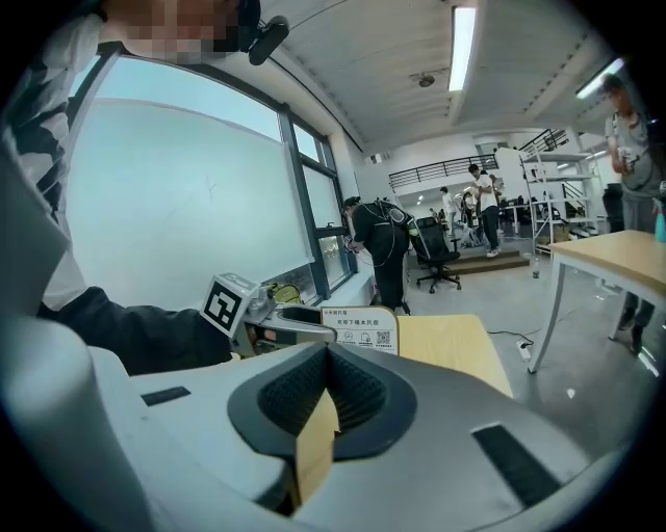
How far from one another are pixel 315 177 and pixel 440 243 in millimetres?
2027

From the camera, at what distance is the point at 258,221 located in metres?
1.062

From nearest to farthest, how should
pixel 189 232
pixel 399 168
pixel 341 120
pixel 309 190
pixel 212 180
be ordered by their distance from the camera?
pixel 189 232 < pixel 212 180 < pixel 309 190 < pixel 341 120 < pixel 399 168

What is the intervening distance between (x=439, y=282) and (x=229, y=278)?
2594 millimetres

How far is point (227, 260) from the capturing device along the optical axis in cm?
84.4

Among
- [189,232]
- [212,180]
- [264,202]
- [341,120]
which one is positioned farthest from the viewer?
[341,120]

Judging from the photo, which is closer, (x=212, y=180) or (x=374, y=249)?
(x=212, y=180)

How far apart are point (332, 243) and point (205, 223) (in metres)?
1.484

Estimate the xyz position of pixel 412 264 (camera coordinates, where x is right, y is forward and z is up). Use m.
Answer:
(1.544, 2.695, 0.014)

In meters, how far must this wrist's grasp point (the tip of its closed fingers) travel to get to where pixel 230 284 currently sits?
0.142

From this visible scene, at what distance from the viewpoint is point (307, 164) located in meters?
1.576

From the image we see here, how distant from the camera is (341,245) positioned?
7.249 ft

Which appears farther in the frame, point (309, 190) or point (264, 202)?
point (309, 190)

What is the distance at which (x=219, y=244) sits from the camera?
2.644 feet

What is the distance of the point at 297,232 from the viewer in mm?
1413

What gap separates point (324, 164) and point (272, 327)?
8.094 ft

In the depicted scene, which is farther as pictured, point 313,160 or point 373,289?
point 373,289

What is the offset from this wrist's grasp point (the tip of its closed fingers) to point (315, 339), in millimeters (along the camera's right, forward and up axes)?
(-9, 78, -39)

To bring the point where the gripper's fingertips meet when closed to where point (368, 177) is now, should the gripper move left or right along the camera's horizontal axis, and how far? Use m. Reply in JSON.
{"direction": "right", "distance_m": 0.561}

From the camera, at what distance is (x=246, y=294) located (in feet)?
0.583

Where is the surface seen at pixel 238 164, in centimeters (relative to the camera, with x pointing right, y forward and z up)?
(-64.4, 92.2, 72.2)

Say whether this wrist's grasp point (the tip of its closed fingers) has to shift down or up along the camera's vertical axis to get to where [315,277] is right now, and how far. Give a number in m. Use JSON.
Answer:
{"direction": "down", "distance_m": 0.073}

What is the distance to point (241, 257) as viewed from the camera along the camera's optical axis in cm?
92.9

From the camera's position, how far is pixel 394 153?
5835 millimetres

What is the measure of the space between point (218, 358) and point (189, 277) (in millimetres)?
720

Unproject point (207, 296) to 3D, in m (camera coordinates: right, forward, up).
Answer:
(-0.163, 0.179, -0.042)

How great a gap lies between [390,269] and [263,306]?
133.5cm
